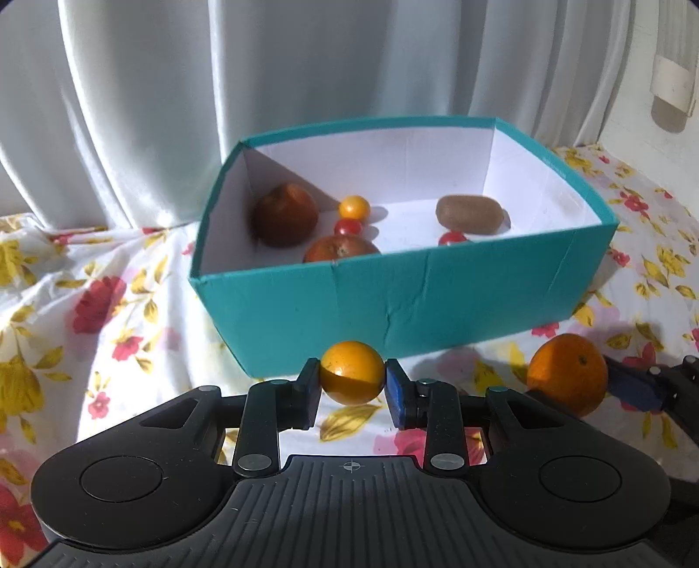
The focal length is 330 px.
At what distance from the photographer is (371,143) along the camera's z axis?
322 mm

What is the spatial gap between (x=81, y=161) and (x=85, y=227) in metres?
0.100

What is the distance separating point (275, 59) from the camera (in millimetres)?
282

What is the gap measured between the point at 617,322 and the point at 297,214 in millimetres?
340

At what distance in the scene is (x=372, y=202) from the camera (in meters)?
0.376

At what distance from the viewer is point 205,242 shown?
0.197 m

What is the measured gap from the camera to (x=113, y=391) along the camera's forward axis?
23.1 centimetres

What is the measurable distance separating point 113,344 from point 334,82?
383 millimetres

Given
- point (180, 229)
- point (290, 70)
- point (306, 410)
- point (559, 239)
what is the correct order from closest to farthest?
point (306, 410) → point (559, 239) → point (290, 70) → point (180, 229)

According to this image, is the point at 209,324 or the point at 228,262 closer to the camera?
the point at 228,262

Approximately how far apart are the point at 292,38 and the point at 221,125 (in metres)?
0.124

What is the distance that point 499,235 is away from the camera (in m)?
0.331

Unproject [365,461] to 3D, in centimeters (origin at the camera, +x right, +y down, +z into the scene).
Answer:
(0.3, 3.6, 6.2)

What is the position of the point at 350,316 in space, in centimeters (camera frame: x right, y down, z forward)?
(0.1, 1.6, 19.1)

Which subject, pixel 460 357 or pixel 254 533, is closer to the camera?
pixel 254 533

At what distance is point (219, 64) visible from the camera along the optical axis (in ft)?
0.828

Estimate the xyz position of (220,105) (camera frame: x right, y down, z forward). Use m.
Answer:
(-0.137, -0.194, 0.289)

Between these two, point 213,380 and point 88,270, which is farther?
point 88,270

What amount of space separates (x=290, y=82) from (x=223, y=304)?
10.93 inches

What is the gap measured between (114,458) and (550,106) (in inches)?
25.80

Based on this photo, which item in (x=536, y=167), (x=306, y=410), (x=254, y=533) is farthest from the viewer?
(x=536, y=167)

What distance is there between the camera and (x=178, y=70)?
0.829 ft

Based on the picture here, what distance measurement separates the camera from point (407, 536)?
0.042m
